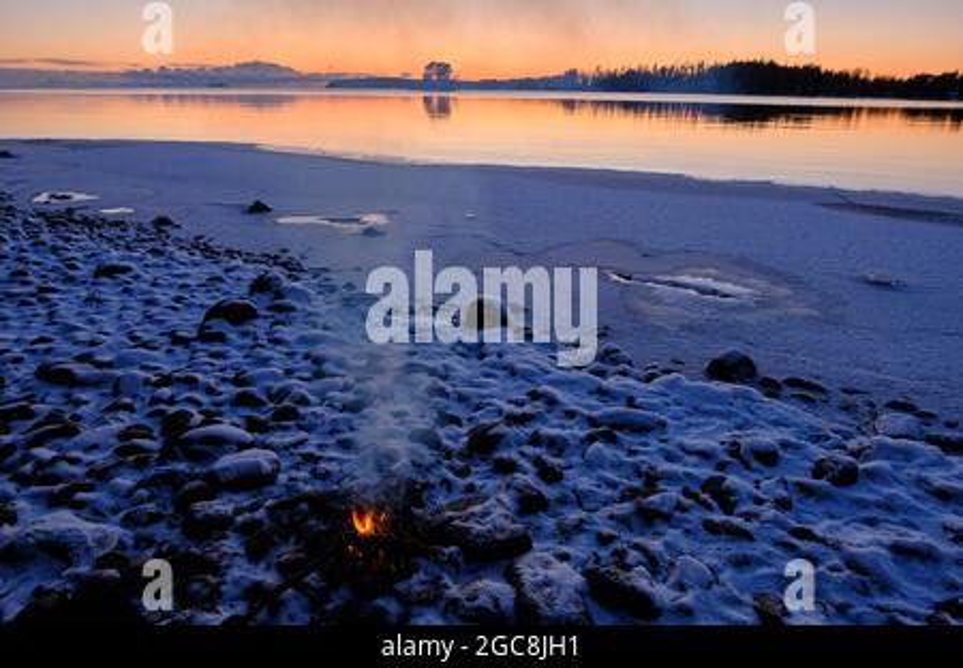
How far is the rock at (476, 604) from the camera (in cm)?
251.0
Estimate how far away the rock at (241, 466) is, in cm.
324.2
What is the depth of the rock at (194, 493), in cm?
308.0
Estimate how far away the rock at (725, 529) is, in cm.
307.2
